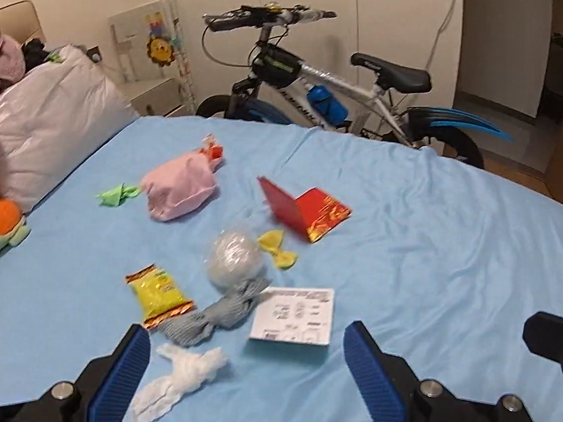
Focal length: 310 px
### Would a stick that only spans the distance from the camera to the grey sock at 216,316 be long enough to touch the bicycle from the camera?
no

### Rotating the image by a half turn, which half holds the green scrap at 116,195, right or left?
right

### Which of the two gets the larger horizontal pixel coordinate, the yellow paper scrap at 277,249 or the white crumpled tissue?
the yellow paper scrap

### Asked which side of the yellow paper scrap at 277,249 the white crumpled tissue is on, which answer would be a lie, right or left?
right

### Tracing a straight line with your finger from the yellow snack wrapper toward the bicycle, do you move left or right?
right

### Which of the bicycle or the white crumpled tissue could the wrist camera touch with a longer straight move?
the bicycle

